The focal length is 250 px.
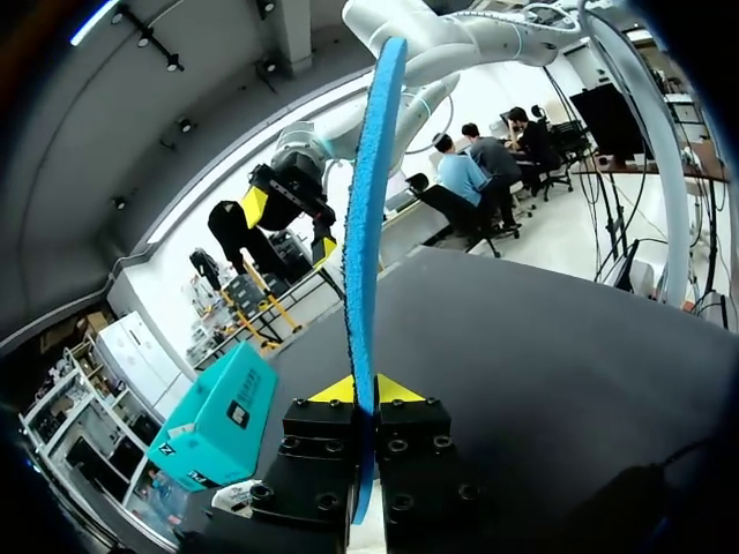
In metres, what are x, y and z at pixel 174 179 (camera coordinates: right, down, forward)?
(-2.513, -1.350, 2.228)

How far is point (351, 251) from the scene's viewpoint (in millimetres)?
67

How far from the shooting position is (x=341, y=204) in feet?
9.823

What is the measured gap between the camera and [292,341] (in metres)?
0.905

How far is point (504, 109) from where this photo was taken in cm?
294.8

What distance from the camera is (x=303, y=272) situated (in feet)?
8.852

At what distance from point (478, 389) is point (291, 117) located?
3.273m

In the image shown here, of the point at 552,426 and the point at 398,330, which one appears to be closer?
the point at 552,426

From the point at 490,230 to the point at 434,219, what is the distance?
1.163 metres

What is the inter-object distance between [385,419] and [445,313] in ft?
1.418

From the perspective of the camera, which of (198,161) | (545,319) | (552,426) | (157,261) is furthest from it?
(157,261)

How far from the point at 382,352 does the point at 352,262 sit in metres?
0.451

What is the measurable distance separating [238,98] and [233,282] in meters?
2.392

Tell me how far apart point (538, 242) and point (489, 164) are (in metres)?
1.000

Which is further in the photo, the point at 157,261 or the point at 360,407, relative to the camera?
the point at 157,261

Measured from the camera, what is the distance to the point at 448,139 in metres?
1.988

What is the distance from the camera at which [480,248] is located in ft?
7.814

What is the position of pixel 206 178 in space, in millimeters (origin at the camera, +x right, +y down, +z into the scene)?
(-2005, -1299, 2343)

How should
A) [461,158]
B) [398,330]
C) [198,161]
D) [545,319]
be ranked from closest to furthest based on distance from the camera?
[545,319] < [398,330] < [461,158] < [198,161]

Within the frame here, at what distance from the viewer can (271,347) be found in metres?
2.651

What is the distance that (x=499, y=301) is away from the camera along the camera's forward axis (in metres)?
0.394

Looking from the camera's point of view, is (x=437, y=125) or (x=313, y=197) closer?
(x=313, y=197)

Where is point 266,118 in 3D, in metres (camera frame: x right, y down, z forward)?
(-1.248, -2.027, 2.314)
